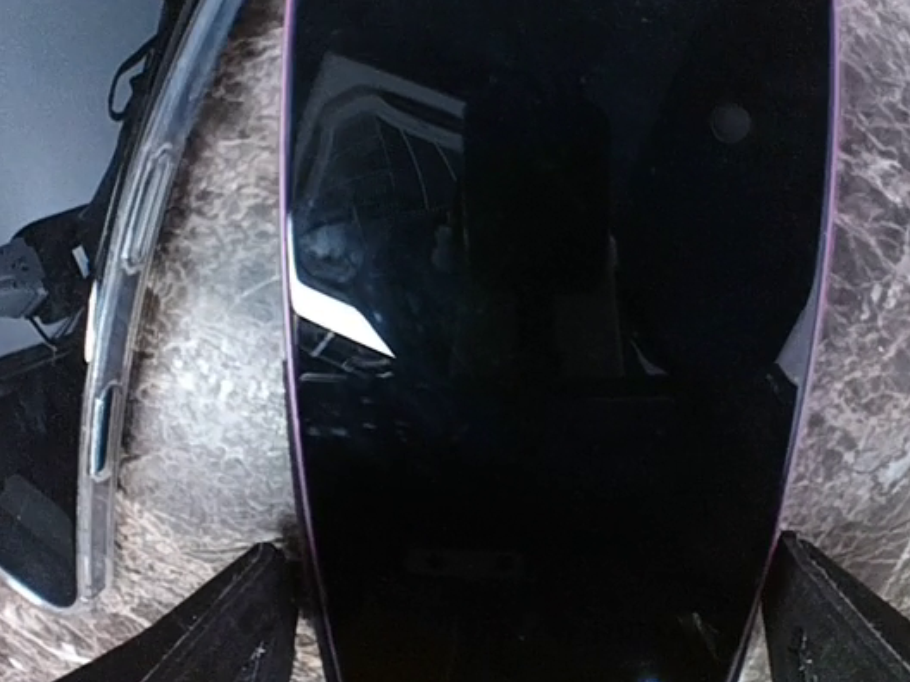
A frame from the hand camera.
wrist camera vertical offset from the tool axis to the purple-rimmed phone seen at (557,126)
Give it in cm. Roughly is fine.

Offset is 7 centimetres up.

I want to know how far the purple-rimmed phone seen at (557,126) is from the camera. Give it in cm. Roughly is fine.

I'd say 7 centimetres.

